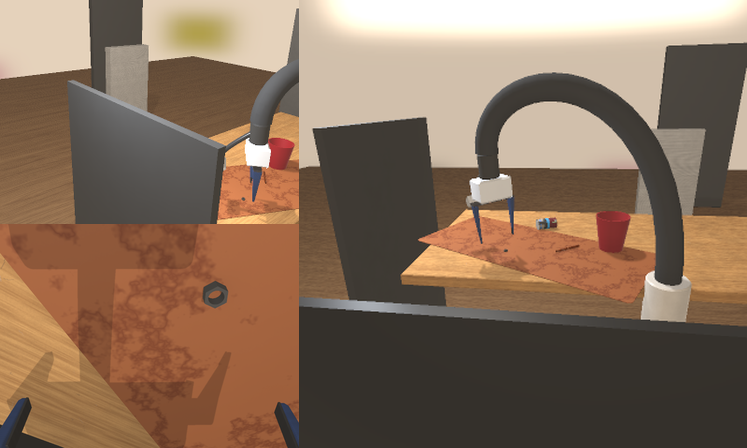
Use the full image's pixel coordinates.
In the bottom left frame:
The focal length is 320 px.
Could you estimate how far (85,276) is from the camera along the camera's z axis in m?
0.132

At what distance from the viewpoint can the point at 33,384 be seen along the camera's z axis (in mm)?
173

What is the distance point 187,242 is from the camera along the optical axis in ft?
0.410

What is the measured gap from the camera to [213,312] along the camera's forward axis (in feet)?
0.482

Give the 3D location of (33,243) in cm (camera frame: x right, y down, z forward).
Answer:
(-4.5, -3.6, 12.2)

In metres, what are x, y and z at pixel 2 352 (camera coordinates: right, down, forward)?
(-0.075, 0.009, 0.158)

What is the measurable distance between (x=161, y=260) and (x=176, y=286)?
14 mm

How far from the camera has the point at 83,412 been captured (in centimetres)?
19.1

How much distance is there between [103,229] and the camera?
120mm

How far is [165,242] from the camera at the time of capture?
0.125 metres

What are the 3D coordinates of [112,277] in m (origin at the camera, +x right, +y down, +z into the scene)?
(-0.016, -0.025, 0.133)

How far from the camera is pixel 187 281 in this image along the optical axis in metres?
0.136

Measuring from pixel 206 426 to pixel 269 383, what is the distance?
49 millimetres

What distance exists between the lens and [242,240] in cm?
12.6

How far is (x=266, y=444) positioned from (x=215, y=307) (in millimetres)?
129

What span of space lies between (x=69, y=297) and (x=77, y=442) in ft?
0.377
